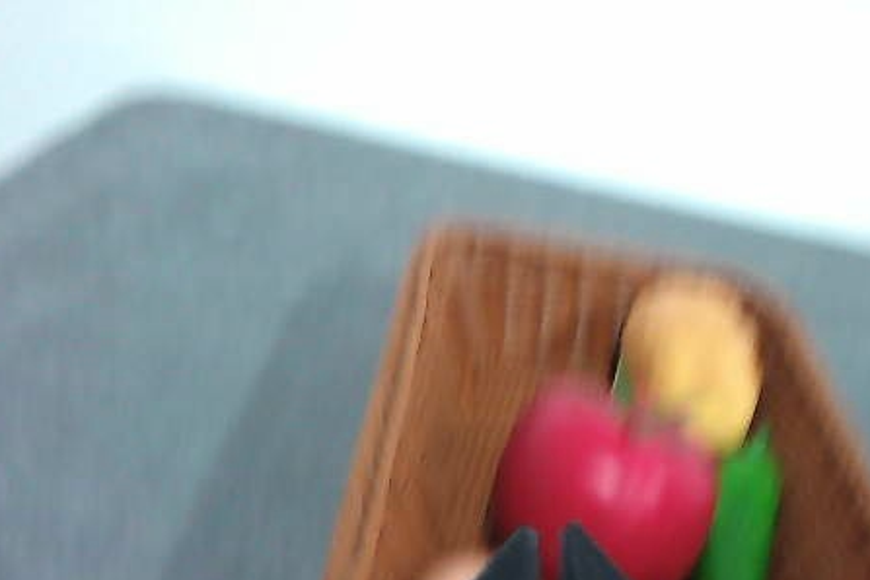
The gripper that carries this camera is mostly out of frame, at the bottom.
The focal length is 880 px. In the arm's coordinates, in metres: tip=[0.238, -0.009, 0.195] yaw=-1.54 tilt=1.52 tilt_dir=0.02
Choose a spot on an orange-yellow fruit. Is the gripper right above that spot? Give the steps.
Orange-yellow fruit: pixel (691, 355)
Spot straight below the gripper: below the image
Error right in the image ≈ 0.083 m
Error up in the image ≈ 0.272 m
Image right, in the arm's axes = (cos(yaw), sin(yaw)) = (cos(-1.54), sin(-1.54)) = (0.031, -1.000)
Image up, in the arm's axes = (-sin(yaw), cos(yaw)) = (1.000, 0.031)
Move = error right * image right + error up * image up = 0.083 * (0.031, -1.000) + 0.272 * (1.000, 0.031) = (0.275, -0.075) m
New position = tip + move = (0.238, -0.009) + (0.275, -0.075) = (0.513, -0.084) m
Length of the move = sqrt(0.275^2 + (-0.075)^2) = 0.285 m
Lined up (within 0.02 m)? 0.285 >= 0.02, so no
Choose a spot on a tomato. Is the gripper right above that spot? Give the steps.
Tomato: pixel (604, 479)
Spot straight below the gripper: below the image
Error right in the image ≈ 0.035 m
Error up in the image ≈ 0.148 m
Image right, in the arm's axes = (cos(yaw), sin(yaw)) = (cos(-1.54), sin(-1.54)) = (0.031, -1.000)
Image up, in the arm's axes = (-sin(yaw), cos(yaw)) = (1.000, 0.031)
Move = error right * image right + error up * image up = 0.035 * (0.031, -1.000) + 0.148 * (1.000, 0.031) = (0.149, -0.030) m
New position = tip + move = (0.238, -0.009) + (0.149, -0.030) = (0.387, -0.039) m
Length of the move = sqrt(0.149^2 + (-0.030)^2) = 0.152 m
Lined up (within 0.02 m)? 0.152 >= 0.02, so no
